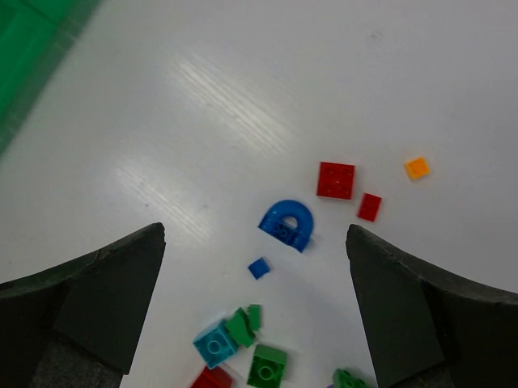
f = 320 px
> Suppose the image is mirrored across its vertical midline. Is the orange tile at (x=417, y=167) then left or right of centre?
Left.
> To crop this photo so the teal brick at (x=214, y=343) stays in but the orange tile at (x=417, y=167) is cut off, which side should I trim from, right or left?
Right.
